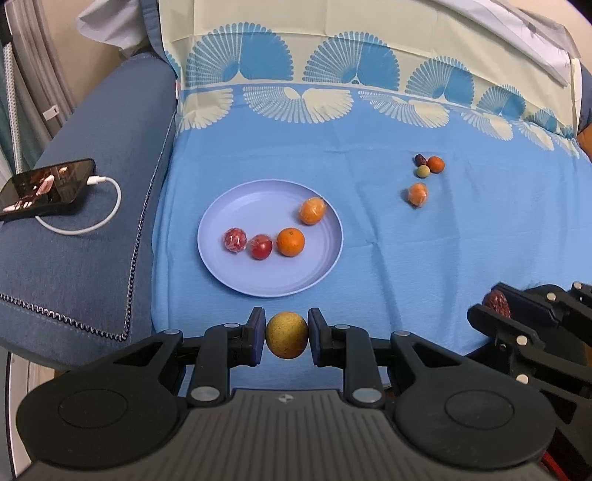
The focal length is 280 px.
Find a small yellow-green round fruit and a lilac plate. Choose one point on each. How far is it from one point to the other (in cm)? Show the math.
Small yellow-green round fruit: pixel (286, 335), depth ≈ 12.4 cm
Lilac plate: pixel (237, 274), depth ≈ 35.9 cm
Gap across the image ≈ 6.7 cm
Depth gap = 35.9 - 12.4 = 23.5 cm
Straight-line distance = √(gap across the image² + depth gap²) = √(6.7² + 23.5²) = 24.4 cm
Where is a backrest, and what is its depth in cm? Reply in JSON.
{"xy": [333, 44], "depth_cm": 55.0}
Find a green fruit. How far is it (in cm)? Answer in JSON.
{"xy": [423, 171], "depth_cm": 47.6}
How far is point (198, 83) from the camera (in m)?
0.56
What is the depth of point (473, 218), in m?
0.43
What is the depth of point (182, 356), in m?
0.09
